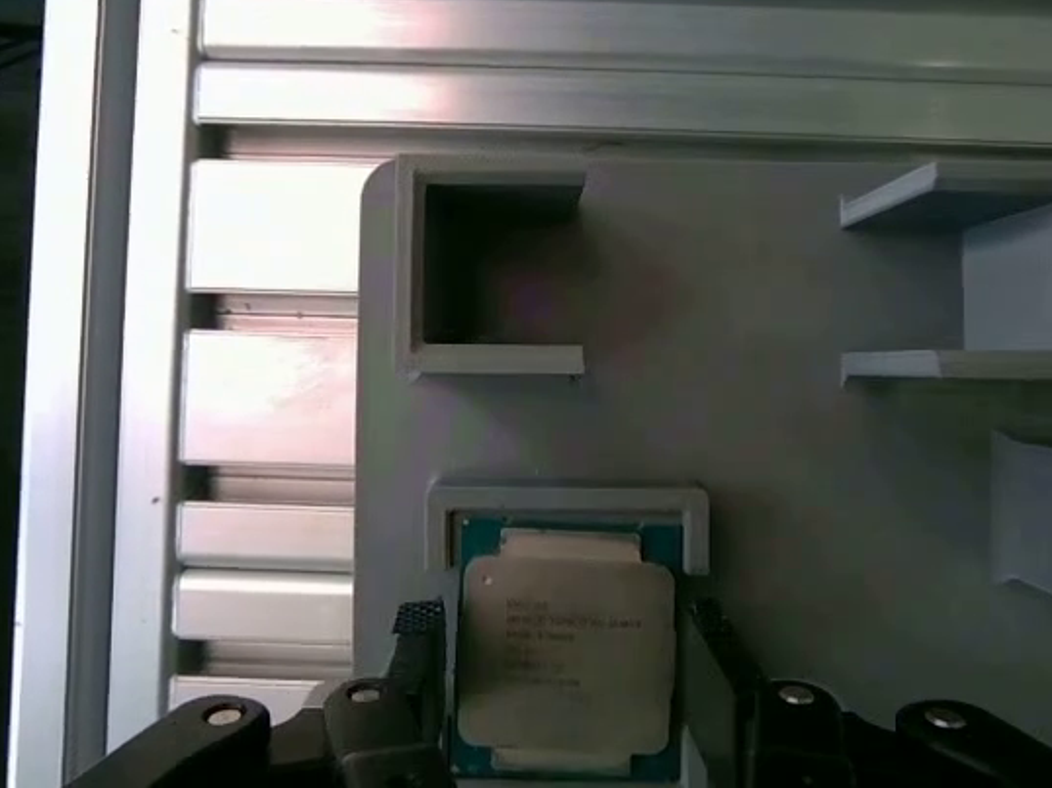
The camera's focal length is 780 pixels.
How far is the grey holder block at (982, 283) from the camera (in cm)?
13.7
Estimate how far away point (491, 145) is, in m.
0.183
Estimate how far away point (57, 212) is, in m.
0.181
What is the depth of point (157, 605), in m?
0.178
